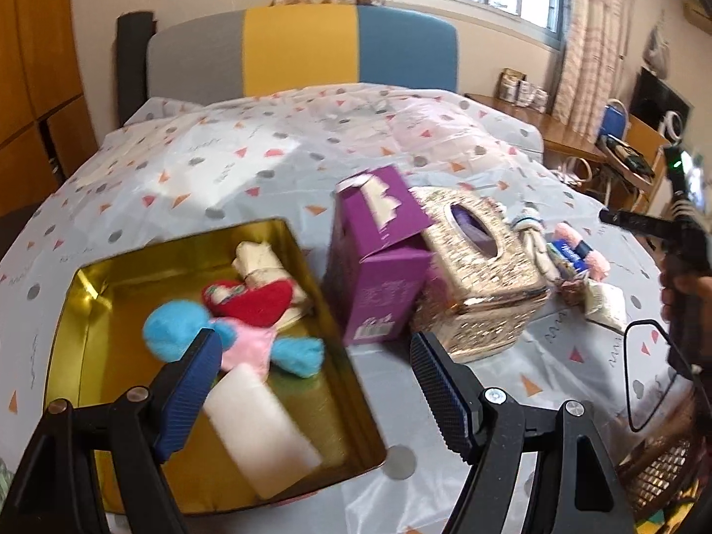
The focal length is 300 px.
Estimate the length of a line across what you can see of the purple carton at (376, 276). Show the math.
Physical span ≈ 16.6 cm
Opposite edges: (368, 341), (391, 165)
Span in pixels = sqrt((391 - 368)^2 + (341 - 165)^2) = 177 px
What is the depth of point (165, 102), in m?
0.885
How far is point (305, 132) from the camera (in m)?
0.708
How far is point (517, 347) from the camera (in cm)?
27.3
